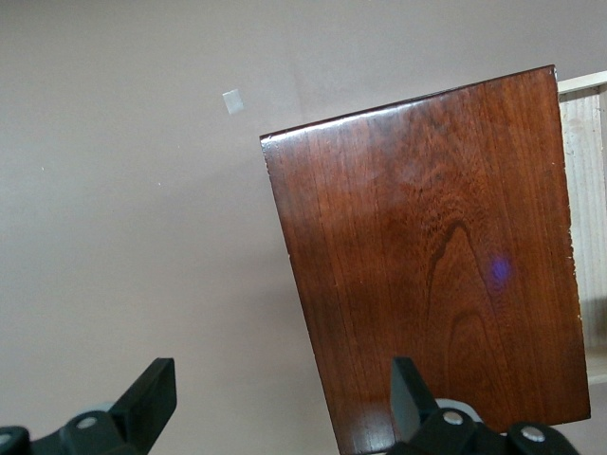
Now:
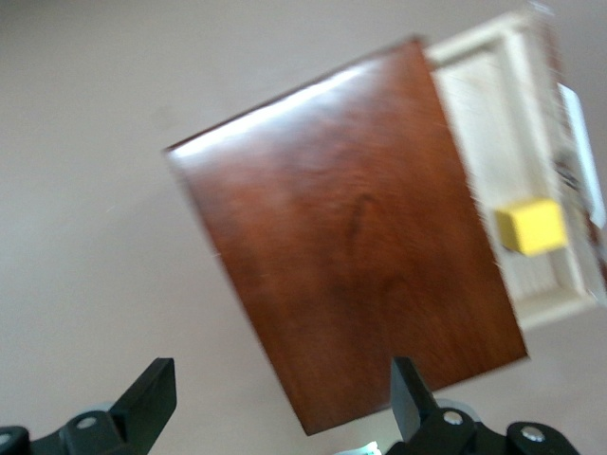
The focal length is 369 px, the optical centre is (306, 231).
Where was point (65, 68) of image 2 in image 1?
[142, 33]
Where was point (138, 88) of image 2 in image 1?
[213, 66]
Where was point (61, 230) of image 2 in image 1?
[104, 197]
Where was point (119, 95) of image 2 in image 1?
[192, 69]
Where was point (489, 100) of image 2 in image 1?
[588, 143]
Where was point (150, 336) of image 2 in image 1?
[174, 321]
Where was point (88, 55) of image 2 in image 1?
[168, 23]
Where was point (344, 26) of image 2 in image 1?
[438, 39]
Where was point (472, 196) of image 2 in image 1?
[571, 244]
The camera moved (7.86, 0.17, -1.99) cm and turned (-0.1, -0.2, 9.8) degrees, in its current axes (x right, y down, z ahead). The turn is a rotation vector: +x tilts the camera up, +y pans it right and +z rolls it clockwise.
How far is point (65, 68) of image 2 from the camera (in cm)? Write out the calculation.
Match in image 1: (142, 33)
Lens distortion: small
Without the rotation = (142, 33) rotated by (0.1, 0.2, -9.8) degrees = (112, 63)
Shift in x = 112 - 65 = 47 px
Pixels from centre = 112 - 306 = -194 px
Depth = (focal length * move right - pixels from centre * move ahead) / shift = (369 * 7.86 - (-194) * (-1.99)) / 47 = (2900.34 - 386.06) / 47 = 2514.28 / 47 = 53.5 cm
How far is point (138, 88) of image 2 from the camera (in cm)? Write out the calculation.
Match in image 1: (213, 66)
Lens distortion: small
Without the rotation = (213, 66) rotated by (0.1, 0.2, -9.8) degrees = (188, 84)
Shift in x = 188 - 138 = 50 px
Pixels from centre = 188 - 306 = -118 px
Depth = (focal length * move right - pixels from centre * move ahead) / shift = (369 * 7.86 - (-118) * (-1.99)) / 50 = (2900.34 - 234.82) / 50 = 2665.52 / 50 = 53.3 cm
